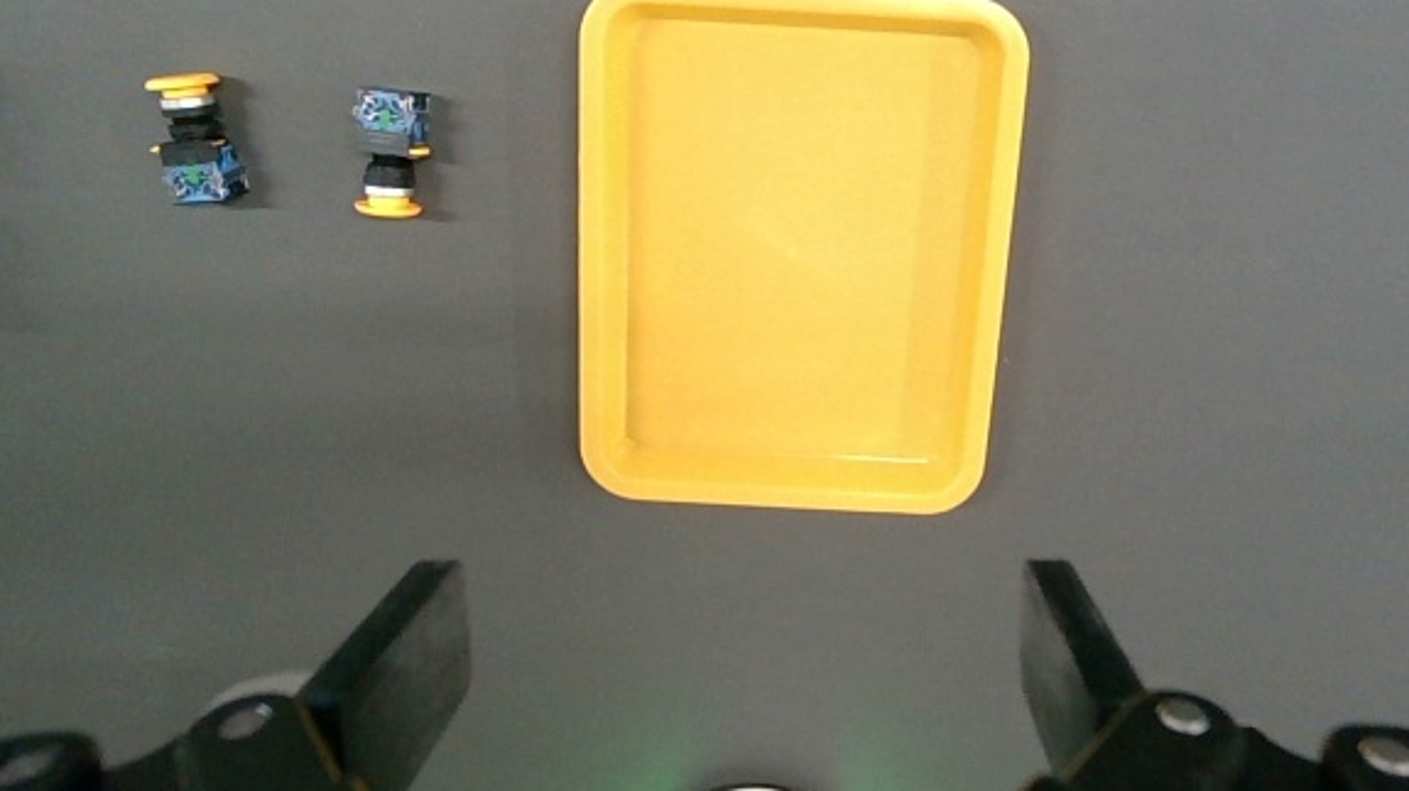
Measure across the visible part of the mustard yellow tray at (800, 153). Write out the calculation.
Real span: about 26.4 cm
Edges: (582, 235), (1005, 259)
Span in the image = sqrt((1005 - 582)^2 + (259 - 235)^2) = 424 px
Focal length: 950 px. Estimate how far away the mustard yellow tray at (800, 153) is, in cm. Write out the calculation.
Depth = focal length * real span / span in the image = 950 * 26.4 / 424 = 59.2 cm
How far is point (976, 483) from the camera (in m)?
0.633
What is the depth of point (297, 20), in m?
0.589
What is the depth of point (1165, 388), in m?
0.640
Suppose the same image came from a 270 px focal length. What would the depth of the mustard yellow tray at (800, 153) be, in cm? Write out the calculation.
Depth = focal length * real span / span in the image = 270 * 26.4 / 424 = 16.8 cm
